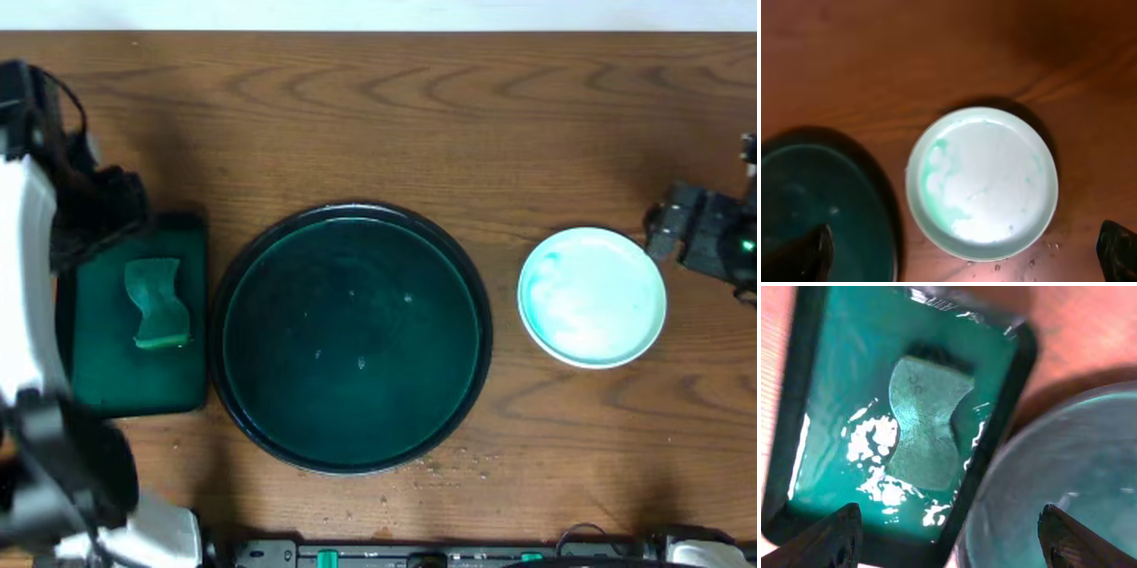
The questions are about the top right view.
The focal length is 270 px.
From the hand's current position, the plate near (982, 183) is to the right.
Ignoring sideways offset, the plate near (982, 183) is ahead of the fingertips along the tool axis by 22.1 cm.
